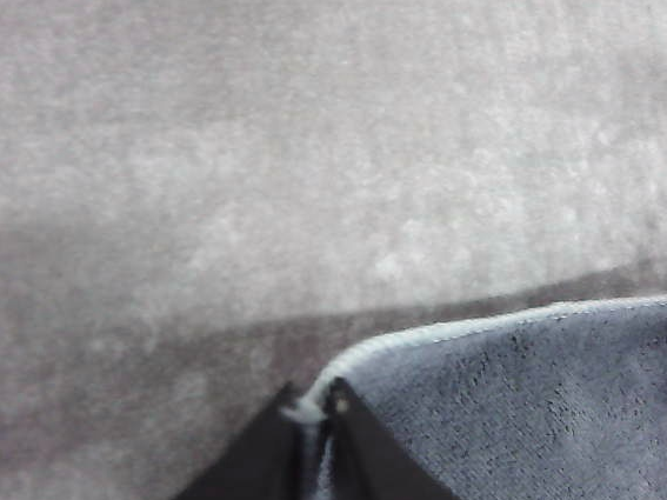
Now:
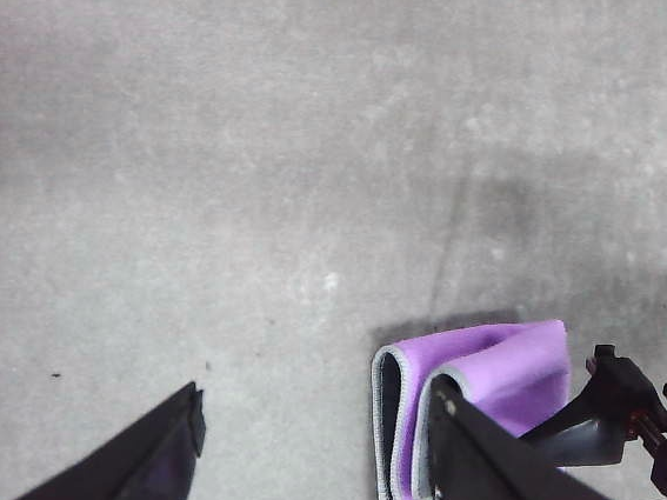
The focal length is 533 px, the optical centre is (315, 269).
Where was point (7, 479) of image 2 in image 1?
out of view
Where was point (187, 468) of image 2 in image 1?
on the gripper
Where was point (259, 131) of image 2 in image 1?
out of view
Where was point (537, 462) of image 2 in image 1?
on the gripper
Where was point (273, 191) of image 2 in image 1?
out of view
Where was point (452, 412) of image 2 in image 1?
on the gripper
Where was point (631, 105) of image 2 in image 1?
[620, 171]
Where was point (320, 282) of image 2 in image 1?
out of view
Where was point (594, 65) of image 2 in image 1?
[564, 115]
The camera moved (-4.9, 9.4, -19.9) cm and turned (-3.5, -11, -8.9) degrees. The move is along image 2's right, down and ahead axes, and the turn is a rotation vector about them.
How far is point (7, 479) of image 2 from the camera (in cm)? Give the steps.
Match in image 1: out of view, so can't triangulate
Estimated depth ≈ 25.8 cm
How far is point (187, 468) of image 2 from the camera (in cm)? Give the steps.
Match in image 1: it moves with the camera, so can't triangulate
Estimated depth ≈ 10.8 cm
